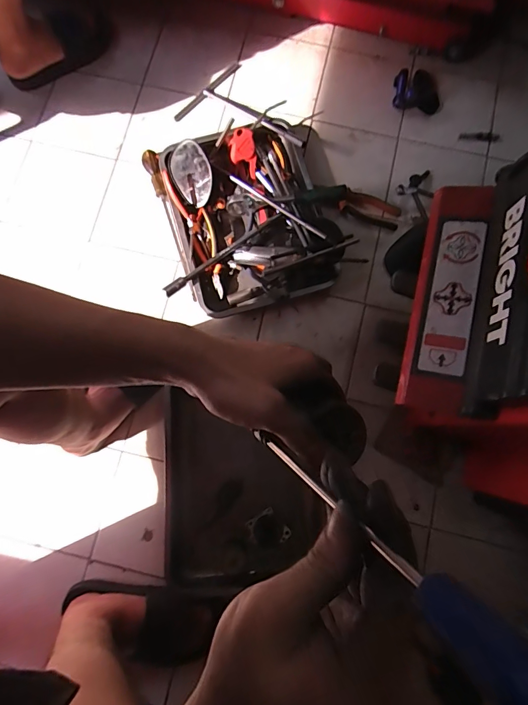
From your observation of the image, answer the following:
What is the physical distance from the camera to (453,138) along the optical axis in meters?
0.922

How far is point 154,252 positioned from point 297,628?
2.647 ft

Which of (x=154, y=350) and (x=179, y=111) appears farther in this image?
(x=179, y=111)

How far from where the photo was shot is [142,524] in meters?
0.766

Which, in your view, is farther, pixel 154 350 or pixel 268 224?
pixel 268 224

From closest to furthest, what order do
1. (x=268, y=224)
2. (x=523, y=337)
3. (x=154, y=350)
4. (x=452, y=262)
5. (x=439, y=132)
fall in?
(x=154, y=350)
(x=523, y=337)
(x=452, y=262)
(x=268, y=224)
(x=439, y=132)

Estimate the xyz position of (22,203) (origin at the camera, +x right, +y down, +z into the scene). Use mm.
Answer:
(-554, -342, 914)

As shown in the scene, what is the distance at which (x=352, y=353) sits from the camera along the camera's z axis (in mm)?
819

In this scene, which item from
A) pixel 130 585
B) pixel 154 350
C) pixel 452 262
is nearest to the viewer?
pixel 154 350

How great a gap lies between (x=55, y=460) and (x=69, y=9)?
1.017 m

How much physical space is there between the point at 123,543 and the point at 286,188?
2.632 ft

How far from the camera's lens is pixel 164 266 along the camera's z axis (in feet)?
2.857

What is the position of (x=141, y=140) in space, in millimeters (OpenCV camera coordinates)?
(-278, -481, 907)

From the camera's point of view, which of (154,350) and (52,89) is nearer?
(154,350)

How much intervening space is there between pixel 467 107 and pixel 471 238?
22.15 inches

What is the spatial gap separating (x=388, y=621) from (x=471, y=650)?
0.137 metres

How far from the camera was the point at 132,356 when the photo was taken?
255 millimetres

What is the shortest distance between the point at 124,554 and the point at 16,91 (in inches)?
41.35

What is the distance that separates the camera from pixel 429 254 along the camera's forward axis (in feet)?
2.004

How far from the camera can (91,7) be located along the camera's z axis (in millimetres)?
948

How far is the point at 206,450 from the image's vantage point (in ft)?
2.531

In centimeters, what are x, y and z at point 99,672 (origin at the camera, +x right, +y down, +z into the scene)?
(-18.0, 34.9, 43.6)

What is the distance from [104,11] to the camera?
3.143 ft
